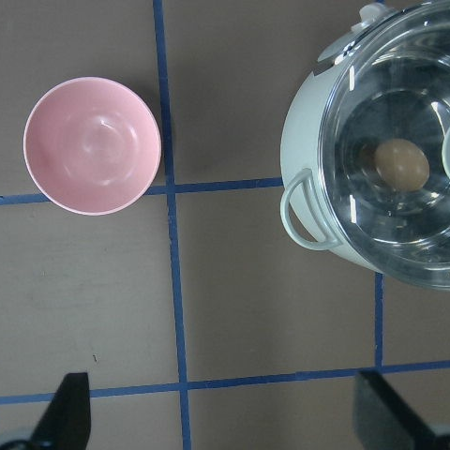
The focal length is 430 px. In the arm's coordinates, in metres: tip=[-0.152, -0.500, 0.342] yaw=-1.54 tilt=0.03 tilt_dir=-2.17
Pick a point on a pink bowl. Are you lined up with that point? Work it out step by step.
Pink bowl: at (92, 135)
Where the gripper would land: (188, 239)
Offset right in the image ≈ -0.102 m
Offset up in the image ≈ 0.117 m
Image right, in the arm's axes = (cos(yaw), sin(yaw)) = (cos(-1.54), sin(-1.54)) = (0.031, -1.000)
Image up, in the arm's axes = (-sin(yaw), cos(yaw)) = (1.000, 0.031)
Move = offset right · image right + offset up · image up = -0.102 · (0.031, -1.000) + 0.117 · (1.000, 0.031) = (0.114, 0.106) m
Goal = tip + move = (-0.152, -0.500) + (0.114, 0.106) = (-0.038, -0.394) m
Distance to move = √(0.114² + 0.106²) = 0.156 m
Lined up (within 0.02 m)? 0.156 ≥ 0.02, so no
